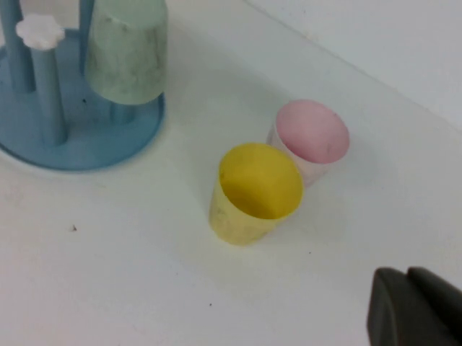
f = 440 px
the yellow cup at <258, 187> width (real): 2.9 in
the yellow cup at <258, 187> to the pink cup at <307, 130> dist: 3.2 in
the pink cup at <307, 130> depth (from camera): 17.6 in
